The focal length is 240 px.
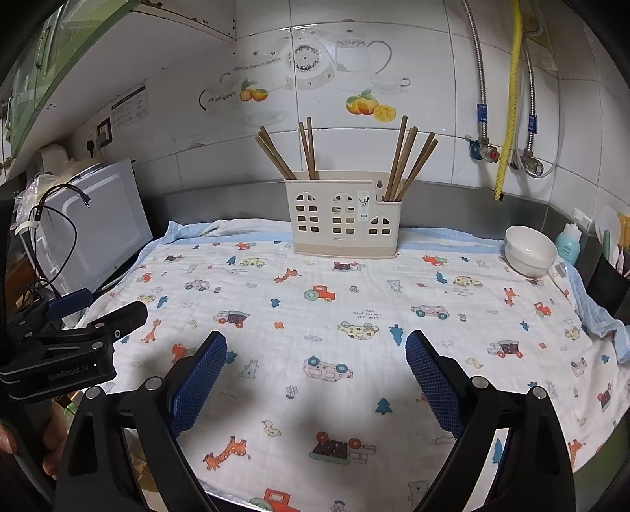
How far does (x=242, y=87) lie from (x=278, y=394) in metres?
0.565

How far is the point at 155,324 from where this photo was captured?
314mm

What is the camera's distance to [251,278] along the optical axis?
40.2 cm

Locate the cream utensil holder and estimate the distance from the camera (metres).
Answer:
[343,221], 0.399 metres

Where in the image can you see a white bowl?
[530,250]

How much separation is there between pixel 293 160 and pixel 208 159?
0.707 feet

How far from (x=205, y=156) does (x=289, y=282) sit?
388mm

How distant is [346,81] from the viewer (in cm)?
37.6

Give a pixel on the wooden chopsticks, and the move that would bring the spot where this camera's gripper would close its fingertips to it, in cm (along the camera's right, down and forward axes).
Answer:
(403,157), offset (12.6, -19.4, 17.5)

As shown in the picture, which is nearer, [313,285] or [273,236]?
[313,285]

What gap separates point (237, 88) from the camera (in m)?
0.402

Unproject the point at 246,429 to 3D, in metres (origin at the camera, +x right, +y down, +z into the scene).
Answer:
(-0.067, 0.159, 0.194)

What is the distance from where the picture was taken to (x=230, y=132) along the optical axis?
465mm

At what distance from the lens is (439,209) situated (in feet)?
1.555

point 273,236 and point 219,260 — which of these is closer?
point 219,260

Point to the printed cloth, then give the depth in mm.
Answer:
(354, 315), 317 mm

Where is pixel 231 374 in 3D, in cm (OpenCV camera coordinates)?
(-9.6, 12.3, 24.9)

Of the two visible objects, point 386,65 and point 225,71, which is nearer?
point 386,65

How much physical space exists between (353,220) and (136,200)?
545 millimetres

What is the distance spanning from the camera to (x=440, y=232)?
19.09 inches

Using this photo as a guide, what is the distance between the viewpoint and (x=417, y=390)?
0.711 feet
